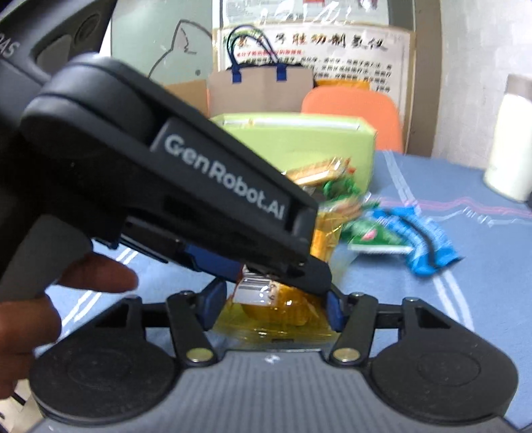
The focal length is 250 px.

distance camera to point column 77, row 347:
1.8in
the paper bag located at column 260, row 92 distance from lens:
35.8in
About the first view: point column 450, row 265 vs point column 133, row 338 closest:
Point column 133, row 338
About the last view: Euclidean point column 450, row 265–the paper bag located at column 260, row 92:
36.2in
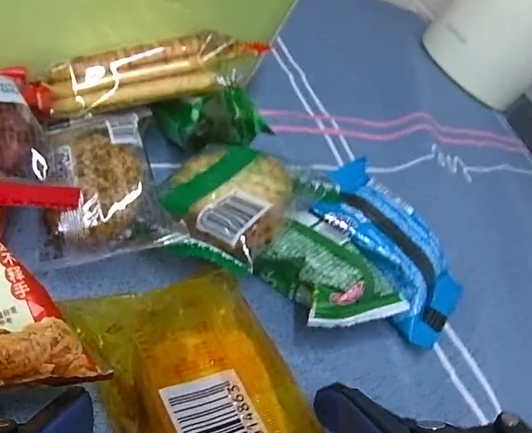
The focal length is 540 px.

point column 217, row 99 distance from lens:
9.5in
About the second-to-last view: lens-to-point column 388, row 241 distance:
8.0in
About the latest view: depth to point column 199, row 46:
9.1in
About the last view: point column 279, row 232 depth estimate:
8.6in
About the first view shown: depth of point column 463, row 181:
15.2in
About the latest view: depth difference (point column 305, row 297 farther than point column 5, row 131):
2.3in
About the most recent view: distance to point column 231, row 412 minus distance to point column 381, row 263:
-4.3in
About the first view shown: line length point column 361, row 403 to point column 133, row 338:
2.3in
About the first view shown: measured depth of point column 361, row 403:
1.5in
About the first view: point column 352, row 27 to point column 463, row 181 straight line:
36.1in
